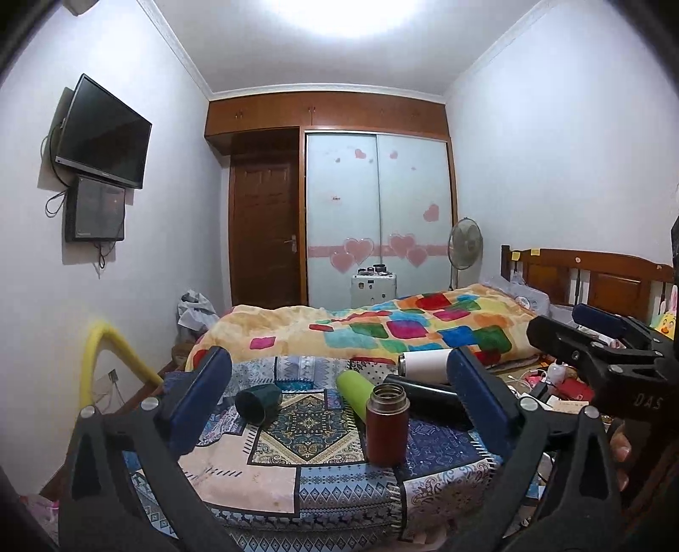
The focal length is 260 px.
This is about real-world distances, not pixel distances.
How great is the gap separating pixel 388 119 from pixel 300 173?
41.63 inches

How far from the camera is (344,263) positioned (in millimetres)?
2400

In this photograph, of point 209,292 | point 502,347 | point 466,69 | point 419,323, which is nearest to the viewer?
point 502,347

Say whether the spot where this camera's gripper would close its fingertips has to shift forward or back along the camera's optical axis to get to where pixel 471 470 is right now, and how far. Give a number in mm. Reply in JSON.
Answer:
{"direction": "forward", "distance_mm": 127}

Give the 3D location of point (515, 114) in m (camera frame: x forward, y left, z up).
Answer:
(1.280, -1.244, 1.135)

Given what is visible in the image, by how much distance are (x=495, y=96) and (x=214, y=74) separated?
2445 mm

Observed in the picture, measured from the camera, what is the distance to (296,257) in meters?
2.918

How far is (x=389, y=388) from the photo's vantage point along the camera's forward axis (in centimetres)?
32.0

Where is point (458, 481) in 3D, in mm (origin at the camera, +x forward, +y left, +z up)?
(249, -165, -289)

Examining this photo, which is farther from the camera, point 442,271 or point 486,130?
point 442,271

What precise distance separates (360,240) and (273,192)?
1.218m

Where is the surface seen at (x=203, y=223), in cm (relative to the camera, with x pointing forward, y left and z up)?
(232.0, 135.9, 50.0)

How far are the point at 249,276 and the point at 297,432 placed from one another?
271.0cm

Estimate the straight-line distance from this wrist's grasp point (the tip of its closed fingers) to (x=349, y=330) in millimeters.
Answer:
822

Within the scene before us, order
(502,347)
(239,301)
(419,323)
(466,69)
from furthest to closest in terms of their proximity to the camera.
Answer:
(239,301) > (466,69) > (419,323) > (502,347)

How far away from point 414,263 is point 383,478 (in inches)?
90.06

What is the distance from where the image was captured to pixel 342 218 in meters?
2.363

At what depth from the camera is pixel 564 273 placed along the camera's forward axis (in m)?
1.088

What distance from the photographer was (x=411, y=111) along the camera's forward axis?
226.8 cm

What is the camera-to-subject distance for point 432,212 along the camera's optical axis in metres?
2.408

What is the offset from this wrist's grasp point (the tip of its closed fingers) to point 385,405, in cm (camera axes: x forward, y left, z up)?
(16.6, -5.8, -13.1)

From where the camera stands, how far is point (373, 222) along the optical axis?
7.813 feet

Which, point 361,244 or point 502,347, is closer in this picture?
point 502,347

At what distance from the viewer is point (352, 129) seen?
2.240 m

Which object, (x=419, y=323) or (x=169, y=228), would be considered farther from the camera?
(x=169, y=228)

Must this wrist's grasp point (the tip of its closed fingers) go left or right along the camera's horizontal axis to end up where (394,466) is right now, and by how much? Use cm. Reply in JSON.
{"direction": "right", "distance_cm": 7.9}

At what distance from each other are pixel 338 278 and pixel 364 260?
288mm
